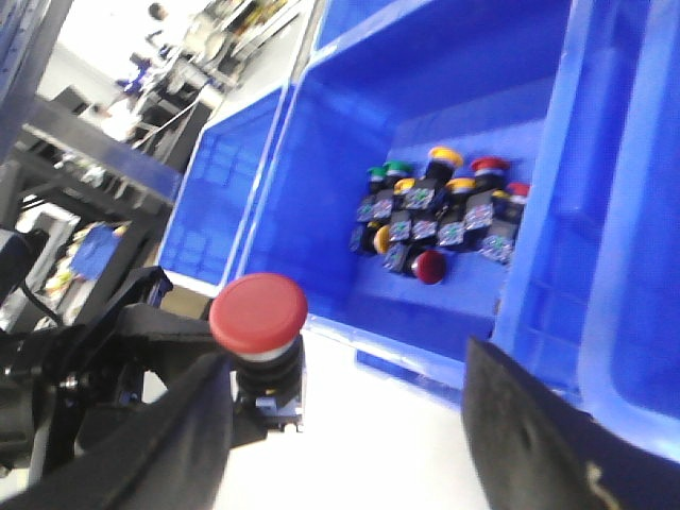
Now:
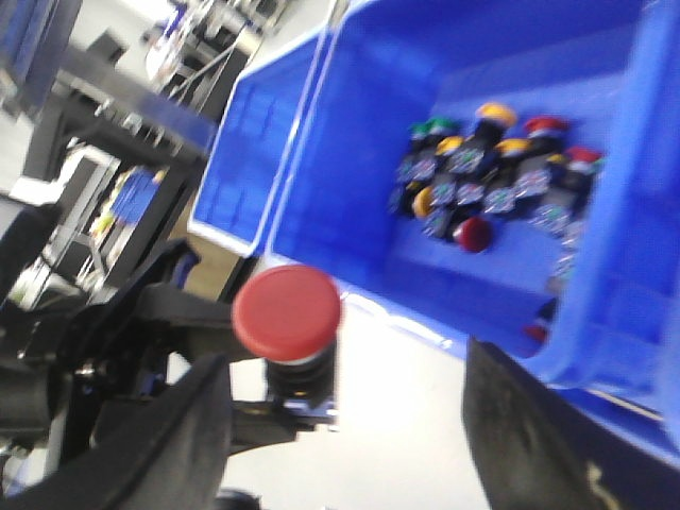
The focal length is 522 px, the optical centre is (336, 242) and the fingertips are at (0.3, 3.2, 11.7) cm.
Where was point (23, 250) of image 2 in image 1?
[12, 272]
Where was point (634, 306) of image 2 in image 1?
[563, 313]
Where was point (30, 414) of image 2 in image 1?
[13, 427]
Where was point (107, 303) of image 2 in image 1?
[88, 323]
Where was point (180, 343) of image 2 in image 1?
[155, 361]
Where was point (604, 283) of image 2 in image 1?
[535, 293]
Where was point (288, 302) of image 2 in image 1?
[258, 303]
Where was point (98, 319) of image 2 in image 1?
[80, 336]
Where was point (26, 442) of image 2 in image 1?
[6, 458]
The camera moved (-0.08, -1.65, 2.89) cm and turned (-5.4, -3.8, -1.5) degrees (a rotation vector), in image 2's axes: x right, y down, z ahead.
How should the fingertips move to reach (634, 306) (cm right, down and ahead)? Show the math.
Same point in image 1: (563, 313)
Lens distortion: small
Without the rotation = (563, 313) rotated by (5.4, 3.8, 1.5) degrees = (602, 271)
Parallax in y = 271 − 306 = -35 px
Pixels from centre = 271 − 242 = 29 px
Depth = (focal length × move down − pixels from centre × move ahead) ÷ parallax = (522 × (-1.65) − 29 × 2.89) ÷ (-35) = (-861.3 − 83.81) ÷ (-35) = -945.11 ÷ (-35) = 27.0 cm
Right of the camera ≈ 15.2 cm
Down from the camera ≈ 3.3 cm
From the fingertips = (right, down, depth) − fingertips = (15.2, 3.3, 27.0) − (0.3, 3.2, 11.7) = (14.9, 0.1, 15.3) cm
Between the fingers? no
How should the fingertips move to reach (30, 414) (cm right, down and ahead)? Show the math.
Same point in image 1: (13, 427)
Lens distortion: small
Without the rotation = (13, 427) rotated by (5.4, 3.8, 1.5) degrees = (63, 360)
Parallax in y = 360 − 414 = -54 px
Pixels from centre = 360 − 242 = 118 px
Depth = (focal length × move down − pixels from centre × move ahead) ÷ parallax = (522 × (-1.65) − 118 × 2.89) ÷ (-54) = (-861.3 − 341.02) ÷ (-54) = -1202.32 ÷ (-54) = 22.3 cm
Right of the camera ≈ -13.0 cm
Down from the camera ≈ 7.2 cm
From the fingertips = (right, down, depth) − fingertips = (-13.0, 7.2, 22.3) − (0.3, 3.2, 11.7) = (-13.3, 4.0, 10.6) cm
Between the fingers? no
